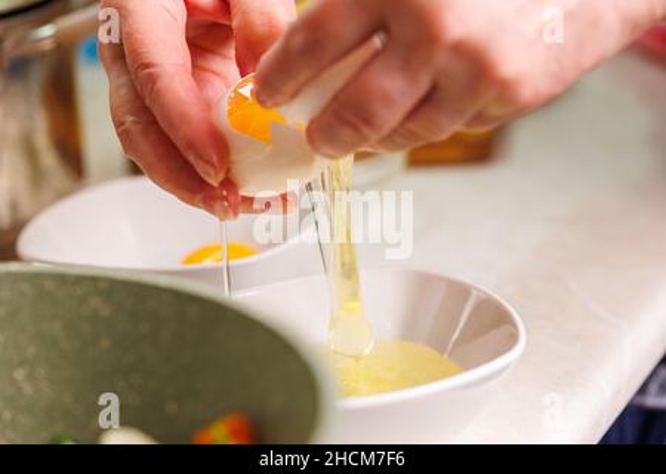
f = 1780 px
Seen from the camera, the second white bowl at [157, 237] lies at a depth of 91.1cm.
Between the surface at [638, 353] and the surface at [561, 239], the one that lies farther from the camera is the surface at [561, 239].
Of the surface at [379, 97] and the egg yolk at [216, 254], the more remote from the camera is the egg yolk at [216, 254].
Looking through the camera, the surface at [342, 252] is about 74.1cm away.
